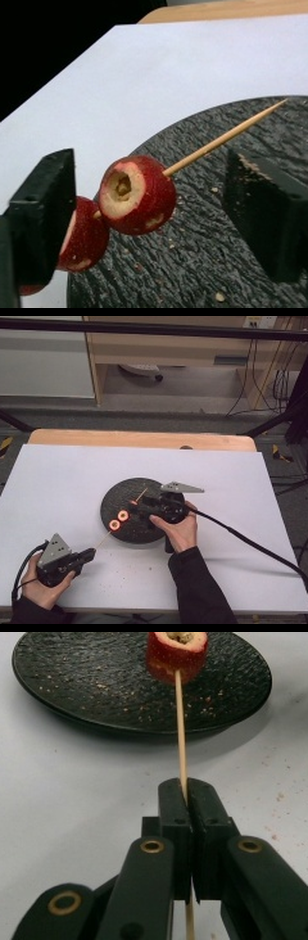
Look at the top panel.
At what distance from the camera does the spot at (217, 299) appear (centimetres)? Approximately 14.7 centimetres
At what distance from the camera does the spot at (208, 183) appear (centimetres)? Approximately 19.5 centimetres
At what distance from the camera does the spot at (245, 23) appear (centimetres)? Approximately 36.1 centimetres
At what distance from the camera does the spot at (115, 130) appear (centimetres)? Approximately 30.5 centimetres
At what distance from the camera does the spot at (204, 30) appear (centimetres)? Approximately 39.1 centimetres
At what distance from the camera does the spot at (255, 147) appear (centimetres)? Approximately 19.8 centimetres
